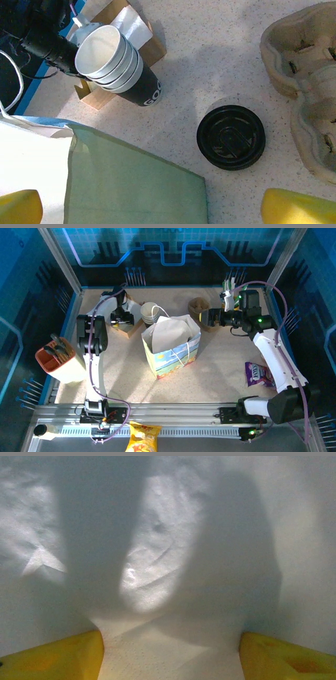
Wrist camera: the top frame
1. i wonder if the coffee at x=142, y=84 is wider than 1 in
yes
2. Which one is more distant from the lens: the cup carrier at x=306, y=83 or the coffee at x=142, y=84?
the coffee
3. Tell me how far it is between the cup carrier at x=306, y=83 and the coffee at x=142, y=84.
0.233 m
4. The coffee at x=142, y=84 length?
0.164 m
